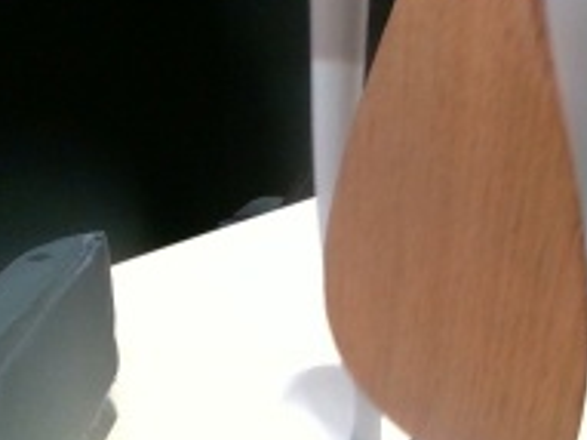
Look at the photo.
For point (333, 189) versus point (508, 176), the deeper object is point (333, 189).
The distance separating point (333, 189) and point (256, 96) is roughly 57.7 inches.
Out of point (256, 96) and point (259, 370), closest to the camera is point (259, 370).
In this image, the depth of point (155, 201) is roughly 60.7 inches.
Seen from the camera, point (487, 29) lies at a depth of 4.7 inches.
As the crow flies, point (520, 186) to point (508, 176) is 0.1 inches.
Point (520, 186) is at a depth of 4.8 inches.
